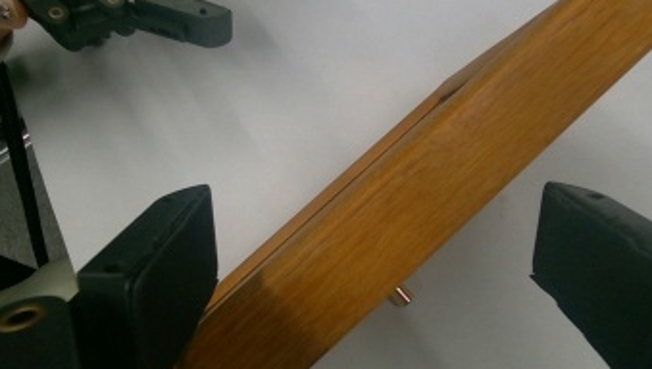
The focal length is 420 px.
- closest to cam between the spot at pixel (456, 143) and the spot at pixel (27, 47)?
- the spot at pixel (456, 143)
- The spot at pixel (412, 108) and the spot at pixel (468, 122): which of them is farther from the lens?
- the spot at pixel (412, 108)
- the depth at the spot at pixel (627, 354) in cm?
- 6.6 centimeters
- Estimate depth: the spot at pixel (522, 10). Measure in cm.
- 22.0 centimeters
